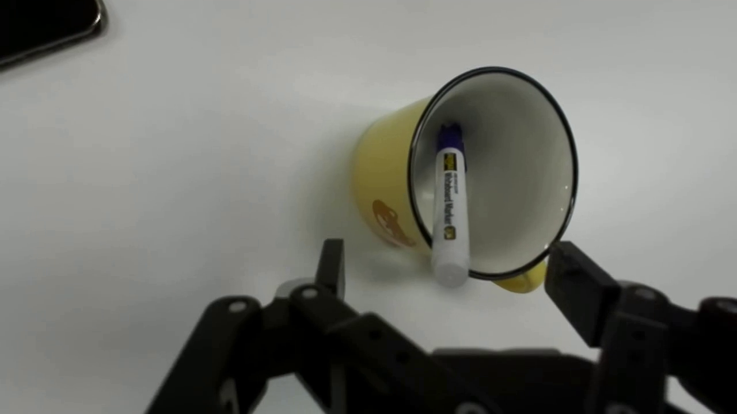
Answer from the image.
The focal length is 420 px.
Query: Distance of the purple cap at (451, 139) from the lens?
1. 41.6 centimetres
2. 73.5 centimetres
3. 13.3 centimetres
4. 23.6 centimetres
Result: 4. 23.6 centimetres
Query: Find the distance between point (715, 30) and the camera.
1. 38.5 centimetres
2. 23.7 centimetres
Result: 1. 38.5 centimetres
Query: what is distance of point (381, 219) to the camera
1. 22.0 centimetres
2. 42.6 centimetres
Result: 1. 22.0 centimetres
